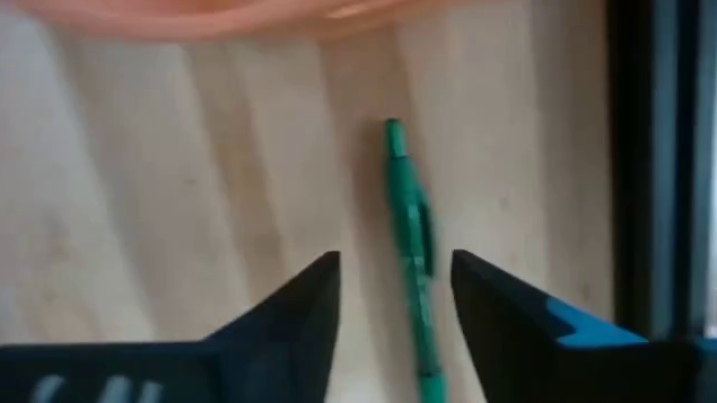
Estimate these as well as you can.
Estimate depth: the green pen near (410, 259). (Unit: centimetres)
13.9 centimetres.
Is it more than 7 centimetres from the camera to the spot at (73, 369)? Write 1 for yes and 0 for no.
0
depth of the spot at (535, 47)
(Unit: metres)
0.124 metres.
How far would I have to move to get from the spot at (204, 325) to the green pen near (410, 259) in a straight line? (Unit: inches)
3.5 inches.
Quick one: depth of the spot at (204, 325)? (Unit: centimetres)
15.0 centimetres.
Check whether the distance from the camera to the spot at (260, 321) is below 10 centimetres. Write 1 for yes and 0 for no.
1
